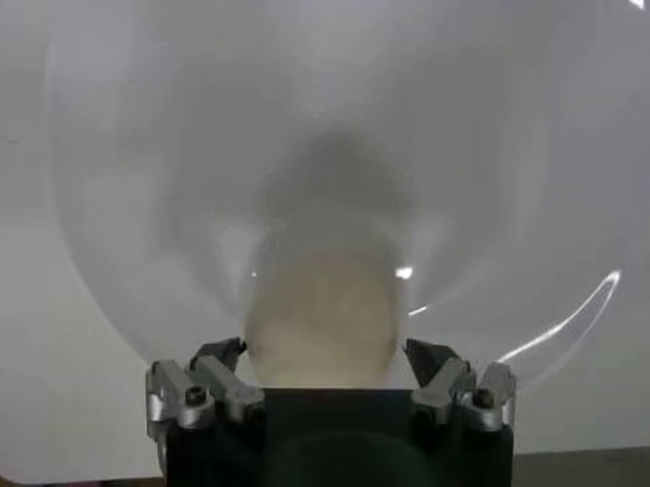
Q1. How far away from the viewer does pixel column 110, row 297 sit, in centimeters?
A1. About 23.7 cm.

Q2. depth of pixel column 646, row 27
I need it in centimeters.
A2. About 25.2 cm.

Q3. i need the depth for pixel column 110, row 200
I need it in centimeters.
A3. About 23.4 cm.

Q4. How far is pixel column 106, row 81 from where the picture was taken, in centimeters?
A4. About 22.5 cm.

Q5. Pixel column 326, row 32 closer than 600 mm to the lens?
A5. Yes.

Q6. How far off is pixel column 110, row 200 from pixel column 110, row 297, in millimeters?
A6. About 53 mm.

